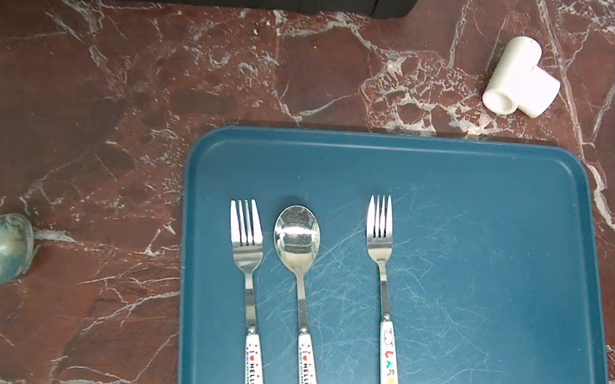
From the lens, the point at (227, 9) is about 35.8 centimetres away.
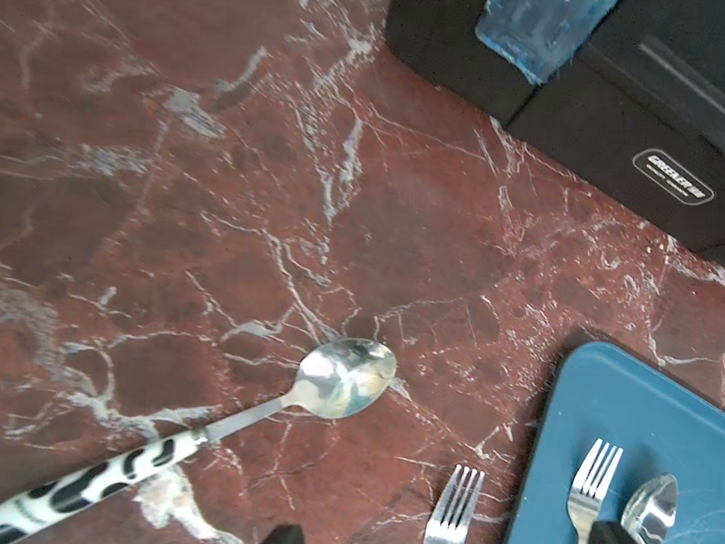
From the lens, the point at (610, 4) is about 17.3 centimetres away.
